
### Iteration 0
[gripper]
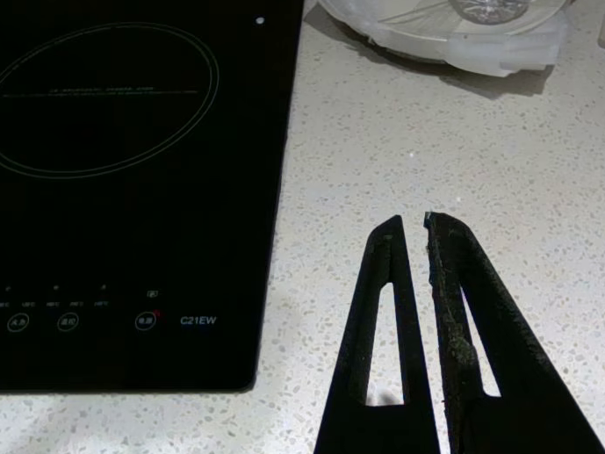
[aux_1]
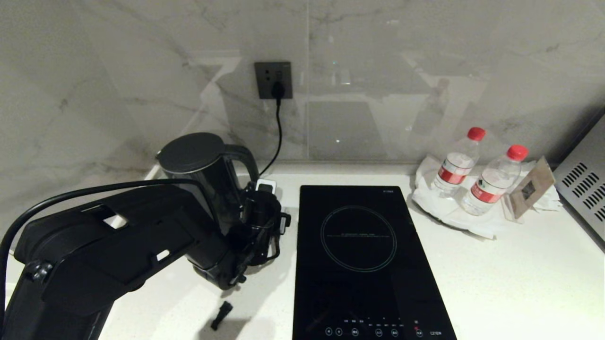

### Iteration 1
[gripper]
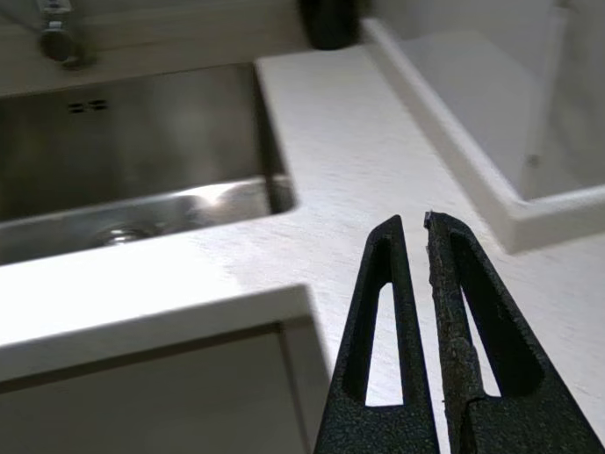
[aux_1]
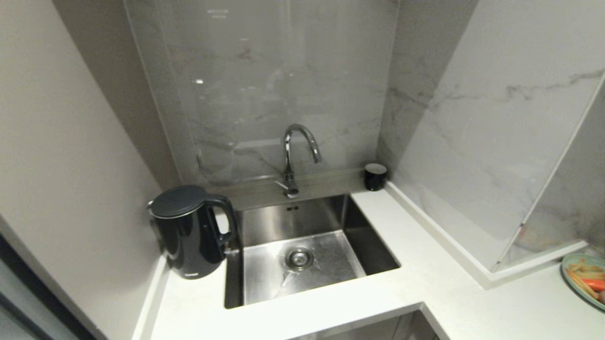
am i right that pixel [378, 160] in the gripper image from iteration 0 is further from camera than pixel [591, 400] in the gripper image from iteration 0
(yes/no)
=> Yes.
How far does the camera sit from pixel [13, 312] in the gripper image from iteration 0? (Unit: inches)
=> ~14.4 inches.
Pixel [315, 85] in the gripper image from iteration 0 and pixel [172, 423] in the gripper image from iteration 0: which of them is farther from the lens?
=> Pixel [315, 85] in the gripper image from iteration 0.
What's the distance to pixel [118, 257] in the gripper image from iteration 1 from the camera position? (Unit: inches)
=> ~20.7 inches.
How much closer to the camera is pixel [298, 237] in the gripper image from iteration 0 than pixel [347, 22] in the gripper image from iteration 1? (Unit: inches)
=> 17.1 inches.
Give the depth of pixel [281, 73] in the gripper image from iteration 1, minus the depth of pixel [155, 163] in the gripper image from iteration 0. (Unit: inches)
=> 14.5 inches.
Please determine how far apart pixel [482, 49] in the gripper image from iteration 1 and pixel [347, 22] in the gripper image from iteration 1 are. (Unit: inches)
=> ~14.4 inches.
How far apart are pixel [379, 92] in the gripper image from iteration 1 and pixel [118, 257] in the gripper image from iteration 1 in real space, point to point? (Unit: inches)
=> ~15.1 inches.
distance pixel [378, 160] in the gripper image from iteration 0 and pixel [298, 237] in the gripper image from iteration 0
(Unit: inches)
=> ~3.4 inches.
